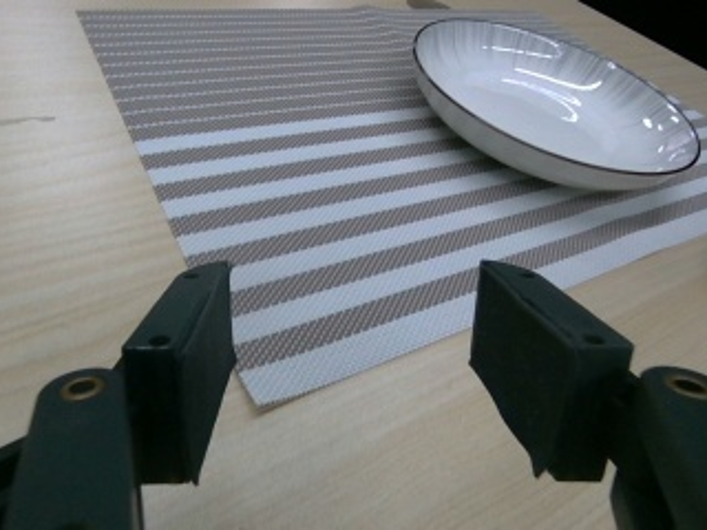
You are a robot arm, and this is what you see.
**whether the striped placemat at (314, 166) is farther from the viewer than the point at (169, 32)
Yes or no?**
No

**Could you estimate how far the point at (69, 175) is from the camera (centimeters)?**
Approx. 20.4 cm

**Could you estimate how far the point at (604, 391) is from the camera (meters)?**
Approx. 0.074 m

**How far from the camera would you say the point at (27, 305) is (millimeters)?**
Approx. 158 mm

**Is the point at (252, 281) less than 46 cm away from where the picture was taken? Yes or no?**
Yes

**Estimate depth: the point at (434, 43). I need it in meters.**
Approx. 0.332 m

